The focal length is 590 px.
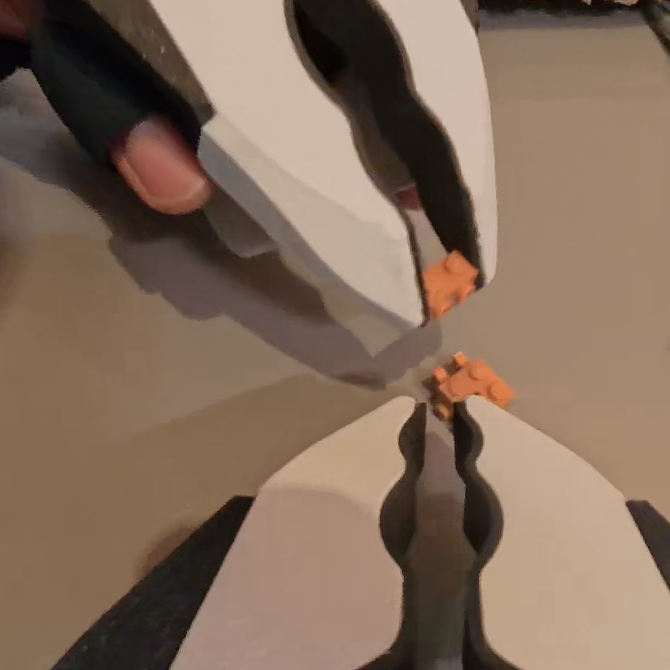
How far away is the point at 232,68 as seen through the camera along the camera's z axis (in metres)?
0.12

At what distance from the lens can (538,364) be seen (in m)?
0.18

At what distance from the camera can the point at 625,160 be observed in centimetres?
22.6

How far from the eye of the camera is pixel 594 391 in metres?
0.17

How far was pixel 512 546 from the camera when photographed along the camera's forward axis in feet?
0.26

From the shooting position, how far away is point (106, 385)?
0.620ft

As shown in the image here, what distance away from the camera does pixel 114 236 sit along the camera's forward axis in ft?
0.72

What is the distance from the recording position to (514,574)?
74 millimetres

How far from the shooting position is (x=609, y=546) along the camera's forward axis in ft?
0.25
